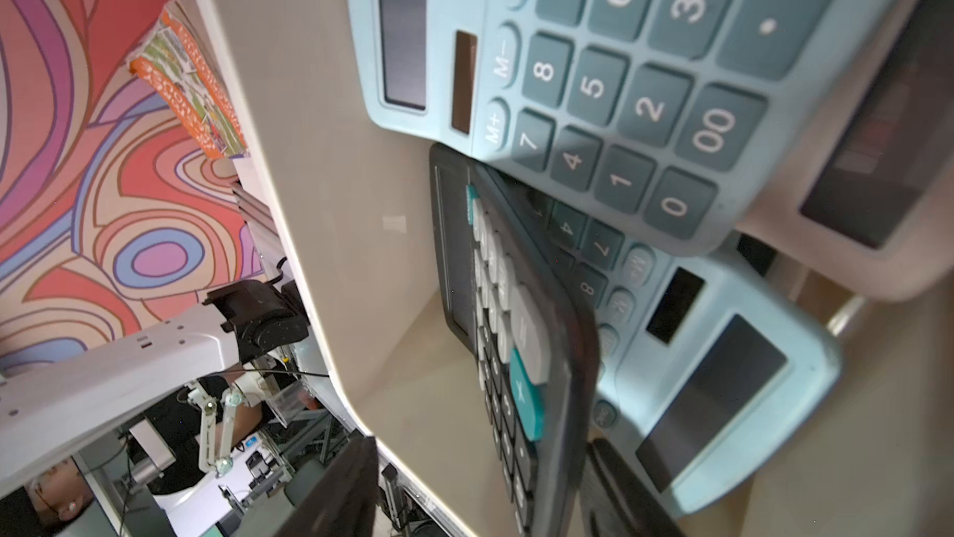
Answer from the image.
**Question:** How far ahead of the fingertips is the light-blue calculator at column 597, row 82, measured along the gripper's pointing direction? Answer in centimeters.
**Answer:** Approx. 5.4 cm.

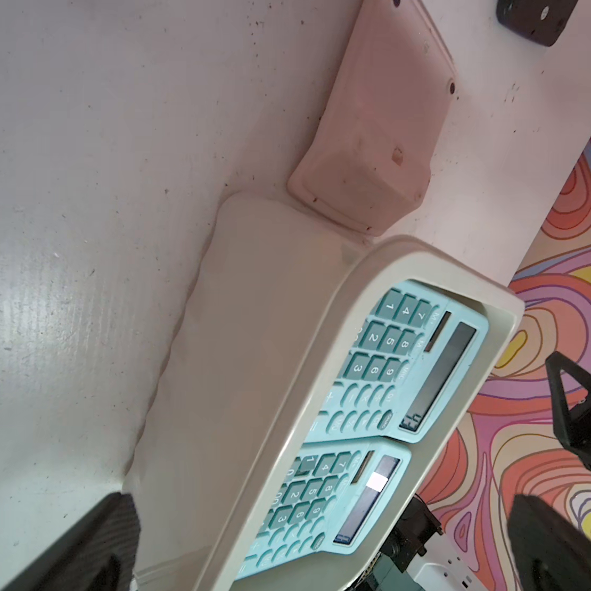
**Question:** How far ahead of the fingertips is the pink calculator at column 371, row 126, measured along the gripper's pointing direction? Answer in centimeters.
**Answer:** Approx. 20.6 cm.

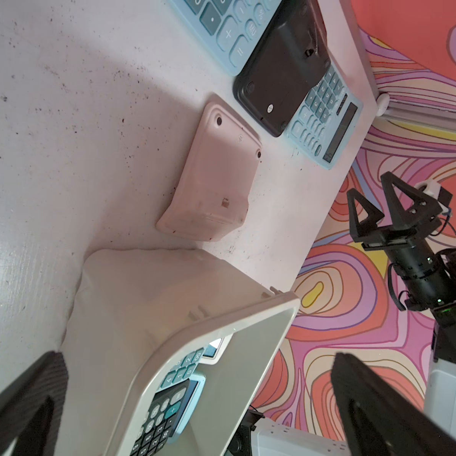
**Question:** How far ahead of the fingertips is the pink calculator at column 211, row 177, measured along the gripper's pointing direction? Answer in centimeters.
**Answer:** Approx. 21.1 cm.

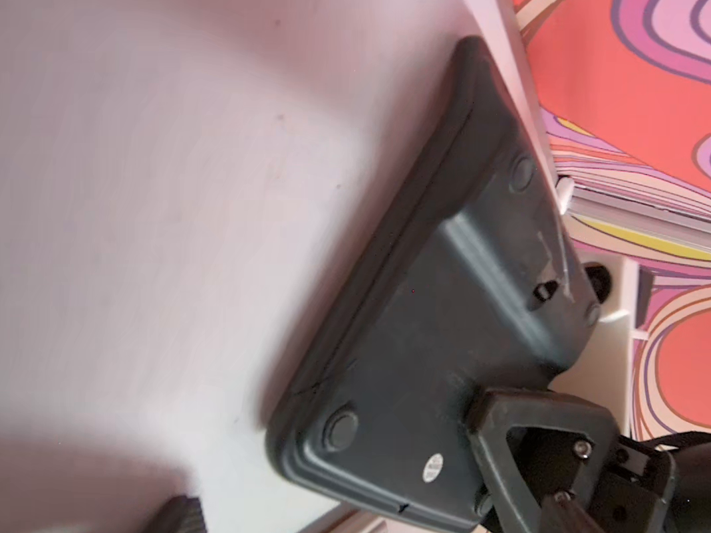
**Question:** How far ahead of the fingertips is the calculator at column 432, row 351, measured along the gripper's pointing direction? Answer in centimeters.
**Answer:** Approx. 5.5 cm.

